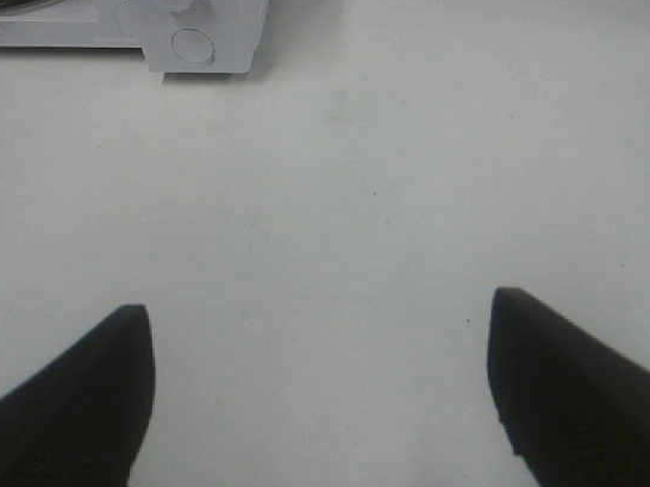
> To spot the round button @ (x=193, y=47) near the beginning of an edge-to-edge sweep of the photo, should the sweep begin at the left or right edge?
left
> Viewed in portrait after an anticlockwise quarter-turn, does the round button @ (x=193, y=47) lie toward the top or bottom?
bottom
